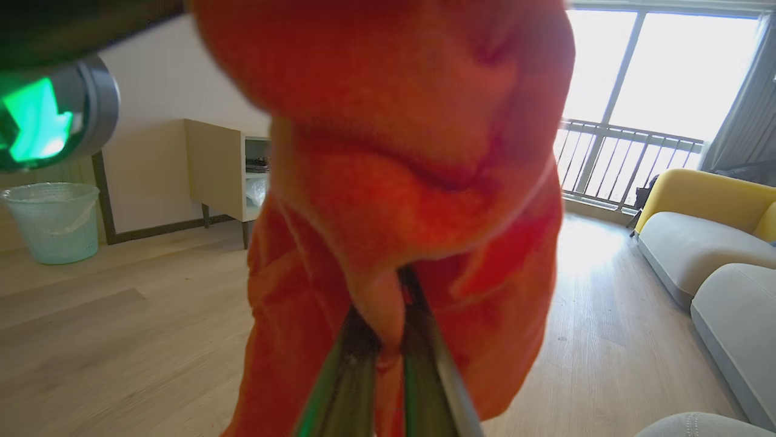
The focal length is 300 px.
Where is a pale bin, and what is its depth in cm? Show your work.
Position in the image: (51, 221)
Endpoints: (49, 182), (49, 264)
Span in the image = 264 − 182 = 82 px
Real span ≈ 28.4 cm
Distance from the camera = focal length × real span / span in the image = 300 × 28.4 / 82 = 103.9 cm
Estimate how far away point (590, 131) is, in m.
3.01
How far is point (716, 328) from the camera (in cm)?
100.5
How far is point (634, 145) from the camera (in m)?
2.83
